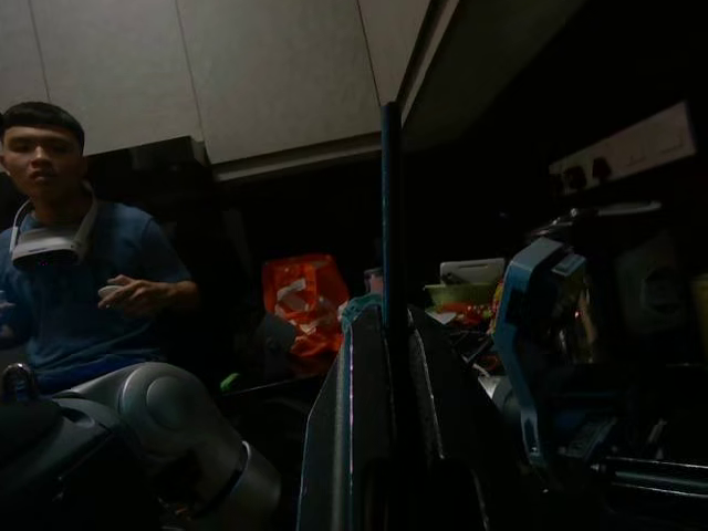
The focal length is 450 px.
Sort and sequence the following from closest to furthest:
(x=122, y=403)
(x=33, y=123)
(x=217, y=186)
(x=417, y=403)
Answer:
(x=417, y=403) → (x=122, y=403) → (x=33, y=123) → (x=217, y=186)

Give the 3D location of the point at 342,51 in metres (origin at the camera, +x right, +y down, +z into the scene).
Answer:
(-0.032, -0.480, 1.051)

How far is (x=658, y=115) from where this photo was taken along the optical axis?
2.098 ft

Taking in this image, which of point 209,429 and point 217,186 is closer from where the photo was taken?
point 209,429

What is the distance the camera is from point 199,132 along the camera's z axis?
1.02 m

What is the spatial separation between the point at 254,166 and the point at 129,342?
507 mm

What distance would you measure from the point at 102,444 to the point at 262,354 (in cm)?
77.7

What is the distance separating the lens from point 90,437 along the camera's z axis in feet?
0.71

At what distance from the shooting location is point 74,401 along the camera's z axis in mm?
242

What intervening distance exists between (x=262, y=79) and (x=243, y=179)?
0.24 meters

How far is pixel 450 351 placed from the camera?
0.08 meters

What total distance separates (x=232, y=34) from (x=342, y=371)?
1118mm

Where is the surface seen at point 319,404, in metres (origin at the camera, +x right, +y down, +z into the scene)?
(-0.006, 0.025, 0.075)

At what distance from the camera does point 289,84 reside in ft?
3.41

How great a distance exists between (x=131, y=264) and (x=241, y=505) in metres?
0.83

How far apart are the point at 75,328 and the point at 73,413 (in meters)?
0.92

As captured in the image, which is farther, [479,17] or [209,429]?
[479,17]

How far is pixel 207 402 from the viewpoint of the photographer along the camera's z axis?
315mm

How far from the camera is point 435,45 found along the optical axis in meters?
0.65

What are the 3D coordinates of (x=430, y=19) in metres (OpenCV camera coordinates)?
(0.106, -0.336, 0.637)

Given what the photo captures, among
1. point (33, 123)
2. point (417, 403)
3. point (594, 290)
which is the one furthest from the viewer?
point (33, 123)

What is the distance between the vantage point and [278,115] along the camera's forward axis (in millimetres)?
1043

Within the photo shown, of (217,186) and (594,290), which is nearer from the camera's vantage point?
(594,290)
